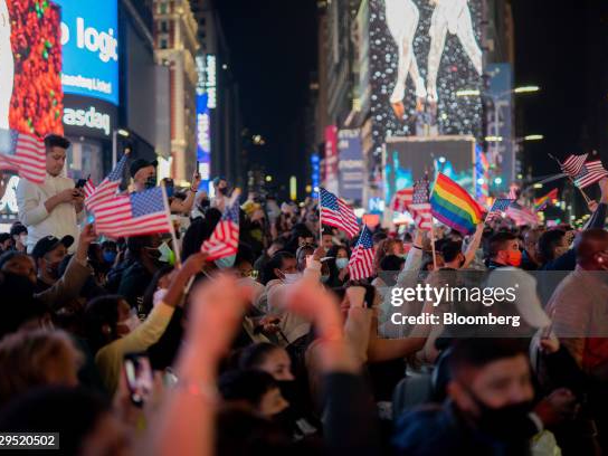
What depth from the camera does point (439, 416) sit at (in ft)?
14.1

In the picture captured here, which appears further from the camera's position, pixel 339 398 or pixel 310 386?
pixel 310 386

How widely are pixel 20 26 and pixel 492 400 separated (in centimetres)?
3372

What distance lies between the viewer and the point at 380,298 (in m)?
8.60

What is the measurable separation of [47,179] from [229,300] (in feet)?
27.5

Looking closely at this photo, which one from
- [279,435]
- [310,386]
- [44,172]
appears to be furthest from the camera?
[44,172]

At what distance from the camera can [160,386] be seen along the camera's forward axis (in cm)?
485

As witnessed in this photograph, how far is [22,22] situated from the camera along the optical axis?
3638 cm

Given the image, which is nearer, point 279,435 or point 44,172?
point 279,435

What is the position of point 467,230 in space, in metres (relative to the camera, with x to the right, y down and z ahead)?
(1.99, 0.03, 14.11)

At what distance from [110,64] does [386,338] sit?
53.1 m

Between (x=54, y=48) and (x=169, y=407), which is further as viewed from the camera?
(x=54, y=48)

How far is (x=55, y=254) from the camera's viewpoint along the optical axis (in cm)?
948

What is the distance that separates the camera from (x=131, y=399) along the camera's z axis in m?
4.80

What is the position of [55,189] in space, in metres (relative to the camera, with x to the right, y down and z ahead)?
(-2.38, -0.37, 11.15)

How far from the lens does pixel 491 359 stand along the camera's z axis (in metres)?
4.48

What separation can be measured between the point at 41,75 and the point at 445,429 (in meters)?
34.8

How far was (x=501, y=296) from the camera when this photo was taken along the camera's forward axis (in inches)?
307

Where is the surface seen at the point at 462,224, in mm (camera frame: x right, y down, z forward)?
(1896, -47, 13918)

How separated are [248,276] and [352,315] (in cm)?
328

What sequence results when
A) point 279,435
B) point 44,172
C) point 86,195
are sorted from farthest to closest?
point 86,195 → point 44,172 → point 279,435

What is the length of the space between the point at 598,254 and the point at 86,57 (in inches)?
2024

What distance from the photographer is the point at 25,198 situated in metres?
10.9
